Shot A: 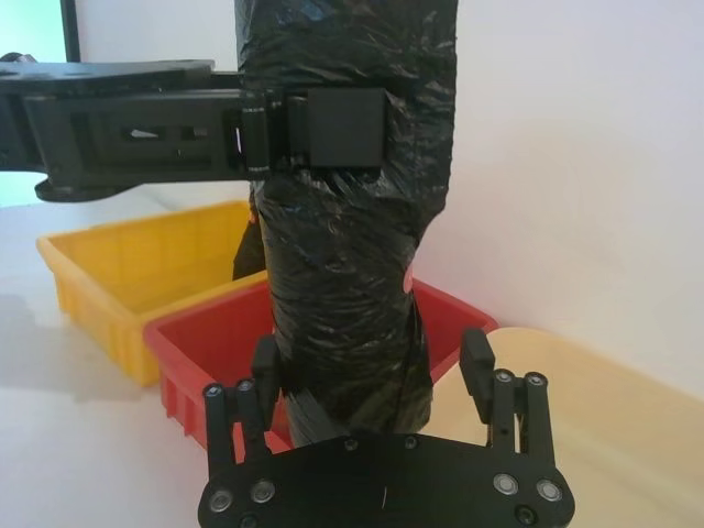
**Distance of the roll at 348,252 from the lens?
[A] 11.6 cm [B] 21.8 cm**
[A] 11.6 cm

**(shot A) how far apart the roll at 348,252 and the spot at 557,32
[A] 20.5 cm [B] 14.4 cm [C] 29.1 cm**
[C] 29.1 cm

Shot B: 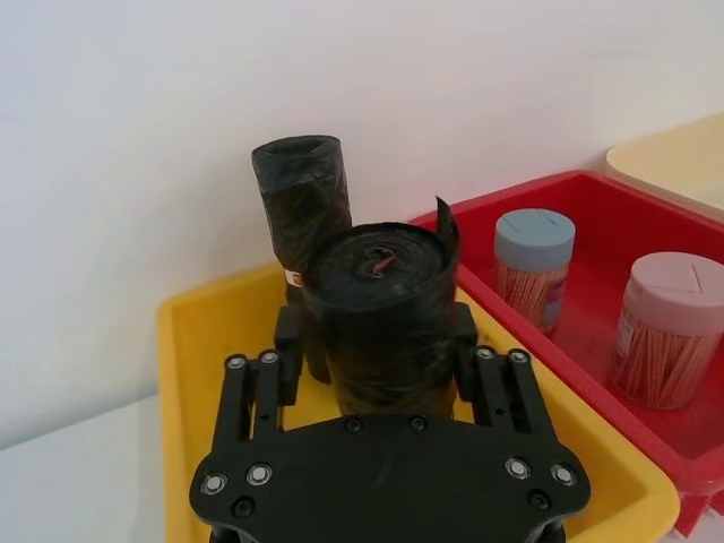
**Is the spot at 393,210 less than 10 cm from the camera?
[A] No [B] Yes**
[A] No

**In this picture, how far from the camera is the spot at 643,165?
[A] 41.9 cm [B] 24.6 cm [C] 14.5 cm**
[A] 41.9 cm

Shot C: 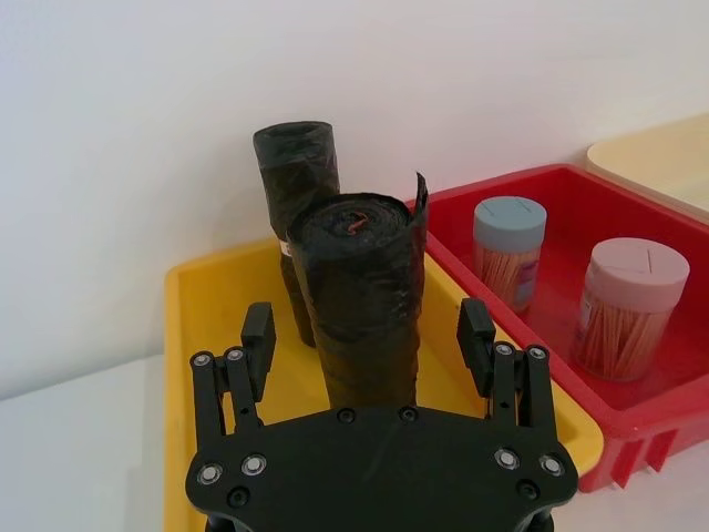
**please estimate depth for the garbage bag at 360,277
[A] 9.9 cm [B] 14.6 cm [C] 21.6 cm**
[B] 14.6 cm

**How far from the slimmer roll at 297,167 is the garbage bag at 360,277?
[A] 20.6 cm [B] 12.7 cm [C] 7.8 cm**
[B] 12.7 cm

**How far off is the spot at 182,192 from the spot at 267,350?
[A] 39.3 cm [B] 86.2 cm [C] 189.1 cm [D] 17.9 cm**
[D] 17.9 cm

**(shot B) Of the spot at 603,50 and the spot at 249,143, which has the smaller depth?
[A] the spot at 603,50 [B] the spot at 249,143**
[B] the spot at 249,143

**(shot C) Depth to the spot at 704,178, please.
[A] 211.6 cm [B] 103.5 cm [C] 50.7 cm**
[C] 50.7 cm

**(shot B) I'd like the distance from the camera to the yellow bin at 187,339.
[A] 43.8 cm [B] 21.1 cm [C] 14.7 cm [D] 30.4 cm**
[D] 30.4 cm

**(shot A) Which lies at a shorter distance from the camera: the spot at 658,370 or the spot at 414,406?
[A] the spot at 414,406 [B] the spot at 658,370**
[A] the spot at 414,406

